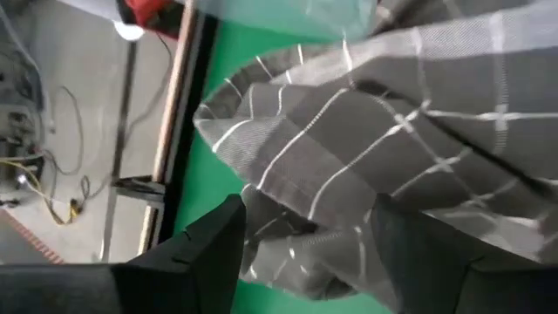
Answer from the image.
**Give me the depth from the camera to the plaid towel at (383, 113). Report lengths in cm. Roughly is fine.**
around 13 cm

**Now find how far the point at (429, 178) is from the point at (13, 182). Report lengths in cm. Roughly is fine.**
around 300 cm

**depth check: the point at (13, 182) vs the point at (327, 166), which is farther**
the point at (13, 182)

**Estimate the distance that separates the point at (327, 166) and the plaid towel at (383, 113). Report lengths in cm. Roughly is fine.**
around 4 cm

